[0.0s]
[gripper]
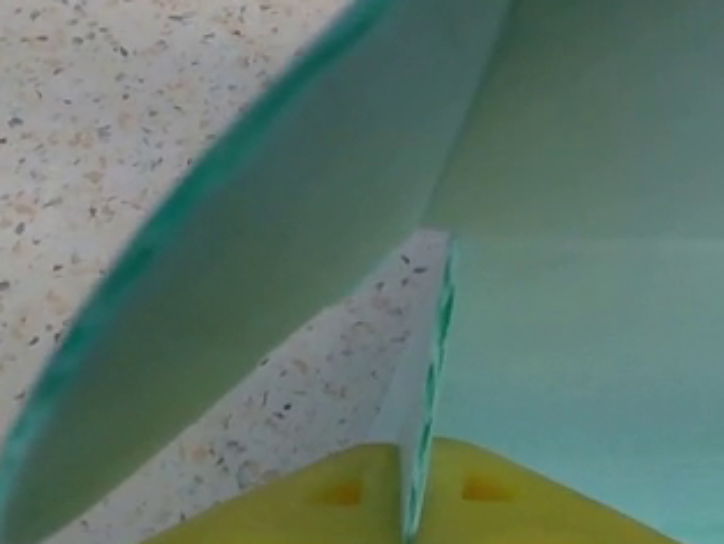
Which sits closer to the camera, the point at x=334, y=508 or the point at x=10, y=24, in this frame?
point at x=334, y=508
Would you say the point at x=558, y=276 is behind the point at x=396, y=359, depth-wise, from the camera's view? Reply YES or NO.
NO
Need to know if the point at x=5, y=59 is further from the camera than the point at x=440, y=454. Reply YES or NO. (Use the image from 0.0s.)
YES
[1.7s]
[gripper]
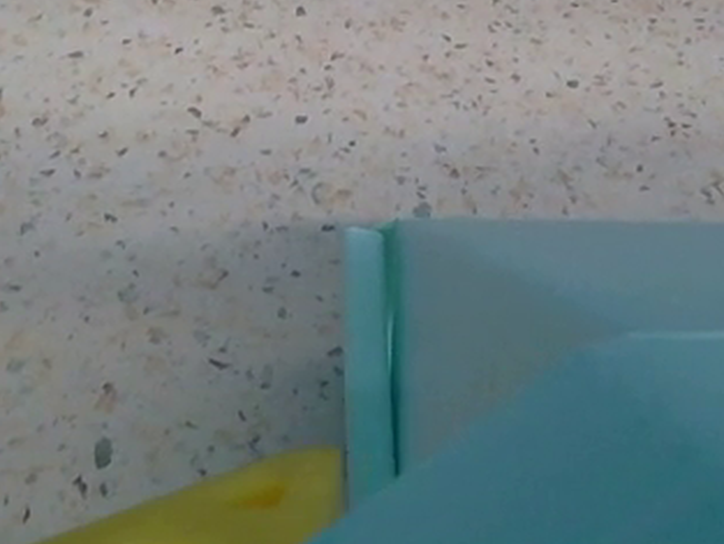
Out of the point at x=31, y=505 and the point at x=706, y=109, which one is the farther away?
point at x=706, y=109
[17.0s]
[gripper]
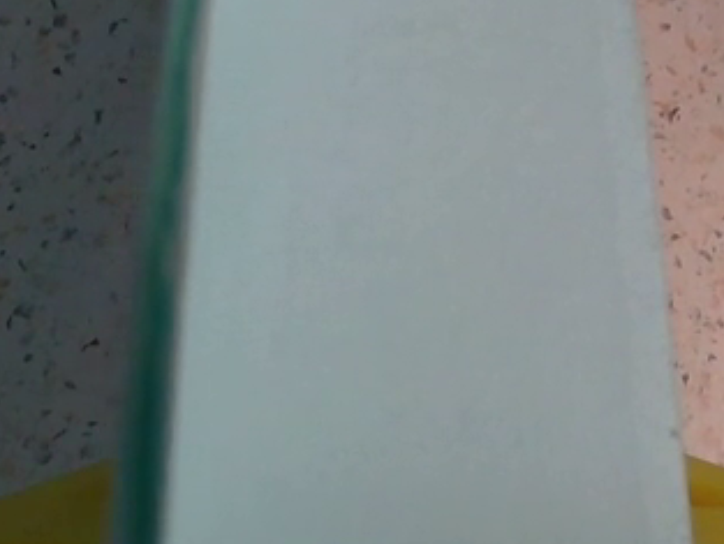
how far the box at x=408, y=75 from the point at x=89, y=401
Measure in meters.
0.13
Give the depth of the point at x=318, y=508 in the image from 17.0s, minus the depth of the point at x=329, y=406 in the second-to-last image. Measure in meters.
-0.12
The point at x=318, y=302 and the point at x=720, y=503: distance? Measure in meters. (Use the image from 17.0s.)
0.04
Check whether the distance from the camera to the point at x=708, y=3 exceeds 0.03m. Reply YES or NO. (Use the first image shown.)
YES
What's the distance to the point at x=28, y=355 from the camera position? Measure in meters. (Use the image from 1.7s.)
0.18
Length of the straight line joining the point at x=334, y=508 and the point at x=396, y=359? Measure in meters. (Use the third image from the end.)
0.14
